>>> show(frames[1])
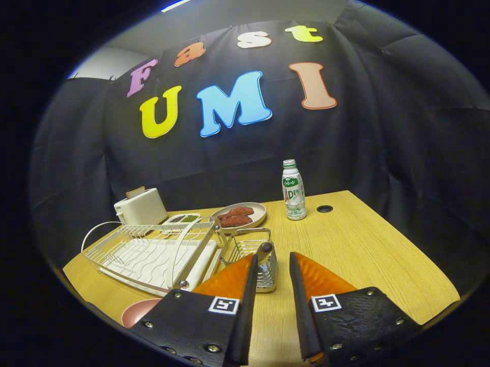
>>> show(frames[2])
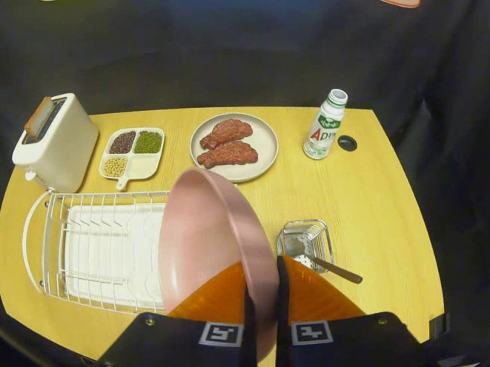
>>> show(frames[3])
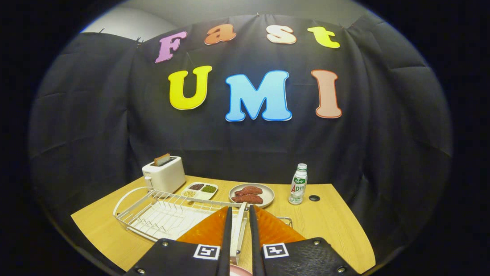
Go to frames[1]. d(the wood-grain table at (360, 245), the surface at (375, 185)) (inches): 20.0
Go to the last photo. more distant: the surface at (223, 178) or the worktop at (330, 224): surface at (223, 178)
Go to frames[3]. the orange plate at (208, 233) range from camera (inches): 3.2
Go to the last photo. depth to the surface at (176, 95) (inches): 31.0
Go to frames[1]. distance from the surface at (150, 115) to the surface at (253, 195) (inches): 29.8
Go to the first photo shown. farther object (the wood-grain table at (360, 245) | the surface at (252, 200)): surface at (252, 200)
